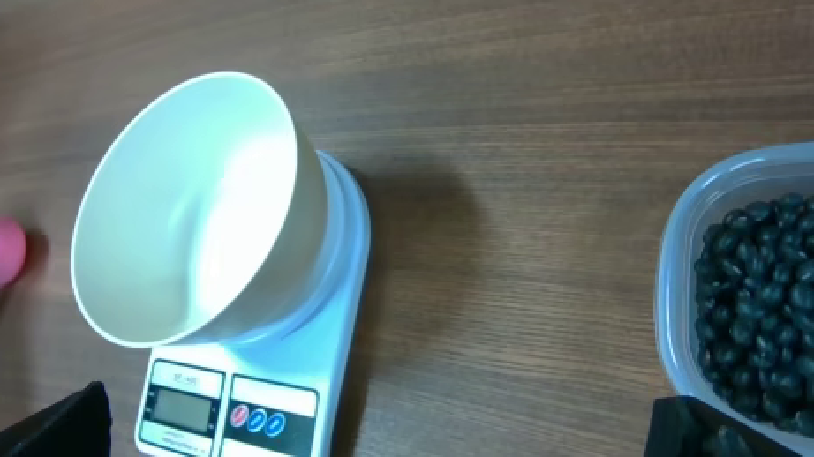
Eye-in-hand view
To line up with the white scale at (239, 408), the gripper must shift left.
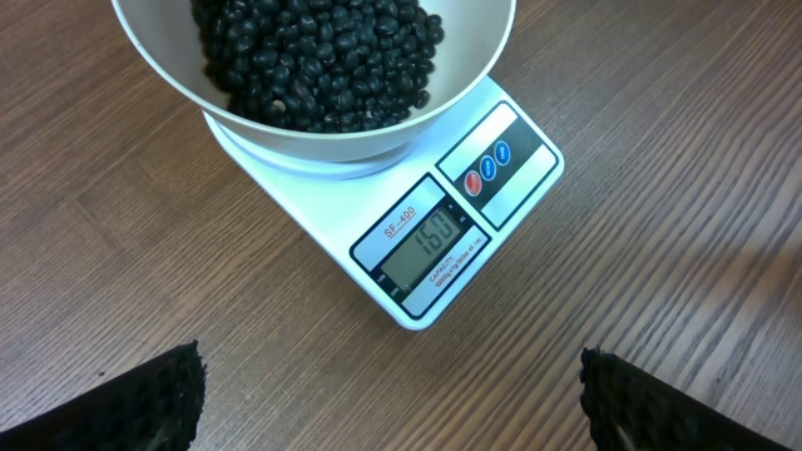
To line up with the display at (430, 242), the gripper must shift right.
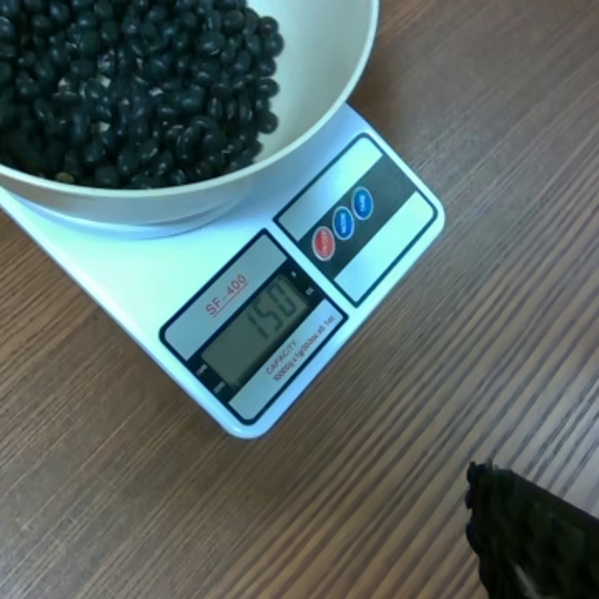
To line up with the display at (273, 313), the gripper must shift right.
